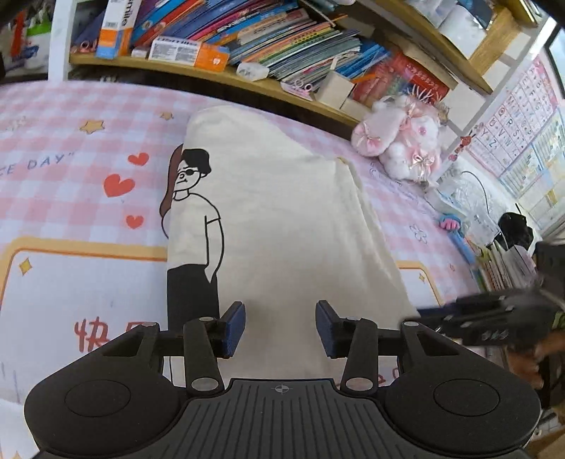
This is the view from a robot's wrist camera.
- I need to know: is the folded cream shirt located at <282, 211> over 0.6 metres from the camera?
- no
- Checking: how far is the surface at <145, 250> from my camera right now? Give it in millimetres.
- The estimated depth of the surface at <145, 250> from the camera is 199 millimetres.
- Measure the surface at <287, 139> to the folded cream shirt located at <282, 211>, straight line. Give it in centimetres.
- The straight-line distance between the surface at <287, 139> and the folded cream shirt located at <282, 211> is 14.1 centimetres.
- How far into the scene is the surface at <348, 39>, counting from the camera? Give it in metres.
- Relative to the camera, the surface at <348, 39> sits at a depth of 0.420 metres.
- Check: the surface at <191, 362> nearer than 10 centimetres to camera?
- yes
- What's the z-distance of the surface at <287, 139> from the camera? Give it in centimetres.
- The surface at <287, 139> sits 34.9 centimetres from the camera.
